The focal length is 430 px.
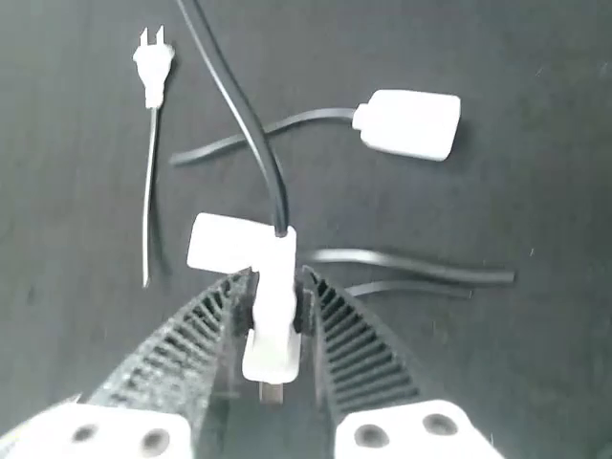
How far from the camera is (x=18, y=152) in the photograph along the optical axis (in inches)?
13.24

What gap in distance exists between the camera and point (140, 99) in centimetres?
31.2

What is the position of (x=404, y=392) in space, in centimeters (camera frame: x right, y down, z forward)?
(1.7, 3.2, 8.6)

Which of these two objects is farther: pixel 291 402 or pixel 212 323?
pixel 291 402

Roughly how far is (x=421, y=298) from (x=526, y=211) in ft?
0.245

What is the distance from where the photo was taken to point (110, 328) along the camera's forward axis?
29.7 centimetres

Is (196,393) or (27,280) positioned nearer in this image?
(196,393)

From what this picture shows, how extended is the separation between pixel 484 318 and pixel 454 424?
0.173m

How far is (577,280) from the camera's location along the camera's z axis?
22.7 centimetres

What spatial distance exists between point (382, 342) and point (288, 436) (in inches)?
7.47

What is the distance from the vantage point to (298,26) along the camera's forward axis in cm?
28.7

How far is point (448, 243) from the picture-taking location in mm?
246

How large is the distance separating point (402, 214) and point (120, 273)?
19.5cm

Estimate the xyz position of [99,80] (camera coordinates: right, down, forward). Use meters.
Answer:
(-0.162, -0.111, 0.323)

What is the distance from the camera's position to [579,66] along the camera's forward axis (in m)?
0.240

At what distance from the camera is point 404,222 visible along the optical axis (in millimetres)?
254

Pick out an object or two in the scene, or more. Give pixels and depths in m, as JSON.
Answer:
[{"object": "white block", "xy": [222, 245], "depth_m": 0.267}, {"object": "white two-prong plug", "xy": [273, 315], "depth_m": 0.119}, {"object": "loose white plug", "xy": [153, 69], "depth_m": 0.311}, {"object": "white outlet socket", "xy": [411, 123], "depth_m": 0.246}]

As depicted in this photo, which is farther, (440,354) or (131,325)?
(131,325)
